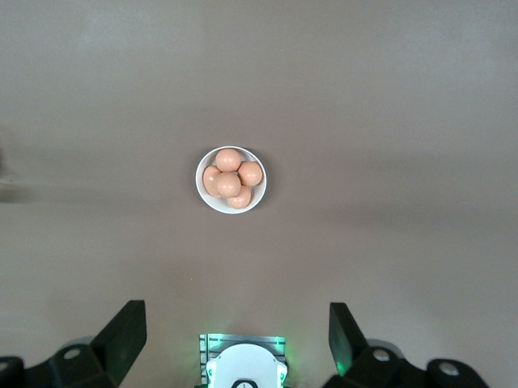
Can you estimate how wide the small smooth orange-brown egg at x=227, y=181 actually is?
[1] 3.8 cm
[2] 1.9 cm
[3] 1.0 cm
1

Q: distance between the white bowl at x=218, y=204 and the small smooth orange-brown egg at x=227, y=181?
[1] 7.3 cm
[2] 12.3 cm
1

